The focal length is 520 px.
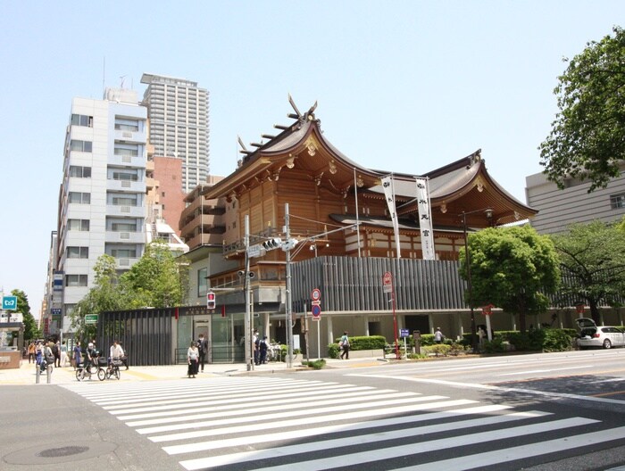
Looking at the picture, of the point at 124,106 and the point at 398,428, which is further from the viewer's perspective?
the point at 124,106

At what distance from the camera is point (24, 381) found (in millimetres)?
24344

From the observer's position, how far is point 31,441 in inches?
355

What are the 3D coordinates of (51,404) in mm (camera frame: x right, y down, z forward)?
(-7124, 4616, 14266)

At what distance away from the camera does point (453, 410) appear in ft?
35.3

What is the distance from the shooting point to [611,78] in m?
13.8

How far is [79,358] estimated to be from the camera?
88.1 feet

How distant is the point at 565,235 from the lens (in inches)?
1900

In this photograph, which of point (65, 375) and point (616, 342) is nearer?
point (65, 375)

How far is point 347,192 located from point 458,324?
1418cm

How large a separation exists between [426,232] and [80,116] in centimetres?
4471

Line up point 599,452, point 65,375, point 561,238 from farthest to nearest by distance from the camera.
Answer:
point 561,238 > point 65,375 > point 599,452

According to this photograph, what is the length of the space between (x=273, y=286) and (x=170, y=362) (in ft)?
29.8

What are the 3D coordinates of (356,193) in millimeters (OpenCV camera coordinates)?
(3658, -3510, 43281)

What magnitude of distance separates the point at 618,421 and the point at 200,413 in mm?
8159

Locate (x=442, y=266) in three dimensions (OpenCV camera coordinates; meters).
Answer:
(9.79, 2.32, 39.41)

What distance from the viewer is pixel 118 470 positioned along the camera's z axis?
6.91 meters

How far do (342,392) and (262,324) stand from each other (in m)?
20.2

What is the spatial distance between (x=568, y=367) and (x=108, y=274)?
3792 centimetres

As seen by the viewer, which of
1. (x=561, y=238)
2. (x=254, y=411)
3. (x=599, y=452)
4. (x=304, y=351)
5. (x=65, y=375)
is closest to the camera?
(x=599, y=452)

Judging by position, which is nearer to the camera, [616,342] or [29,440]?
[29,440]

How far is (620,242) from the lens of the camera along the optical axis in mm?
42188

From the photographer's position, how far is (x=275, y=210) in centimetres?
4062
